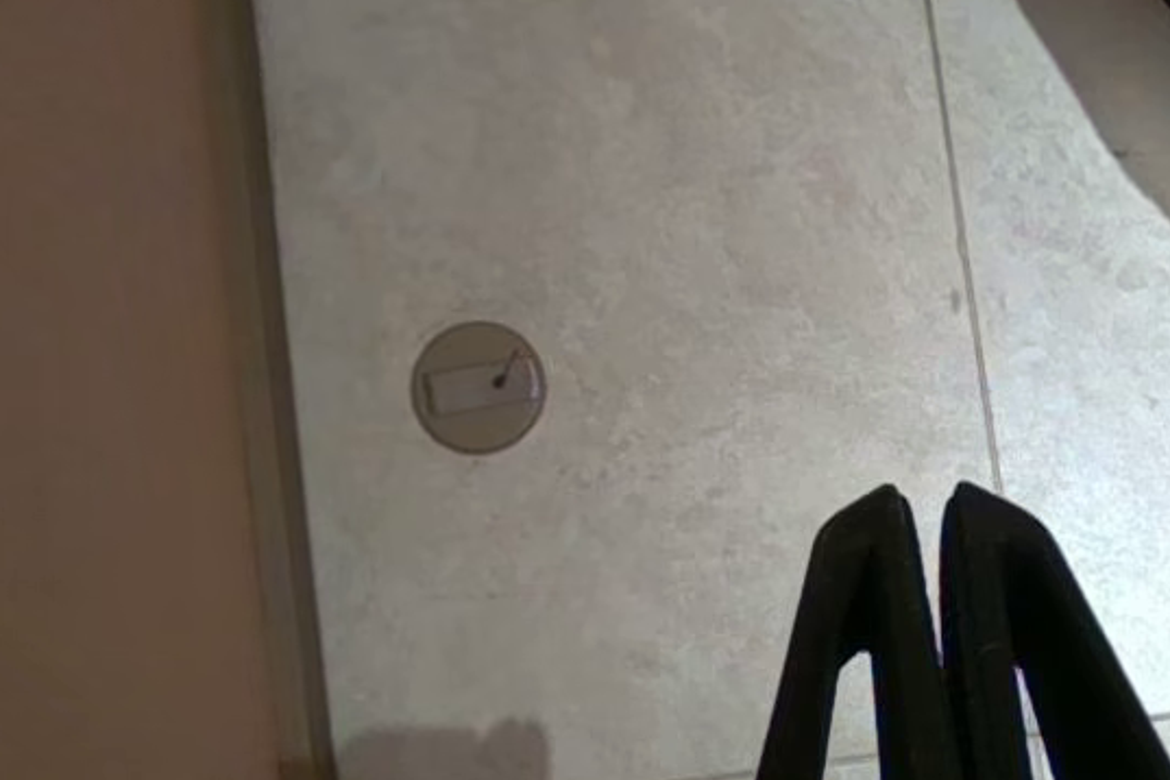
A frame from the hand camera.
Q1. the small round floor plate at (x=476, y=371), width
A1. ~5.8 cm.

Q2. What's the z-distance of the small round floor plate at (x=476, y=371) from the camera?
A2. ~62.9 cm.

